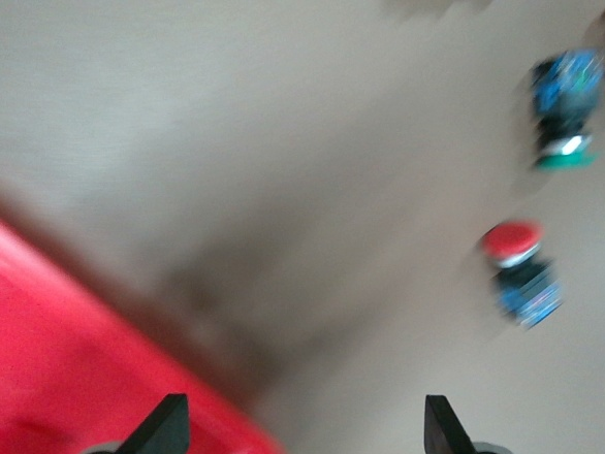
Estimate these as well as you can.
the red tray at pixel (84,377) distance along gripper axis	60 mm
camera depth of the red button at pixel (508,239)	300 mm
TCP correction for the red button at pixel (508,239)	right by 142 mm; up by 59 mm
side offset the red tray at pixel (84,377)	left by 132 mm
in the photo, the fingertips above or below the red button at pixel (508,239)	below
